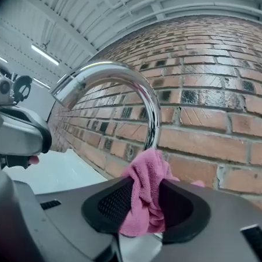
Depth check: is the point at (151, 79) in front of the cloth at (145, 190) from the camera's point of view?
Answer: no
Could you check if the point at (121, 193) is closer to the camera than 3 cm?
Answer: no
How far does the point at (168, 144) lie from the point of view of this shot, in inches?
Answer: The camera is 7.5 in from the point at (168, 144).
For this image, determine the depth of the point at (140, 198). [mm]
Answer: It's about 92 mm away.
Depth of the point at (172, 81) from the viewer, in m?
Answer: The camera is 0.238 m from the point at (172, 81).
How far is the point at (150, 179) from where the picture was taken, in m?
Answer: Somewhere near 0.092 m.
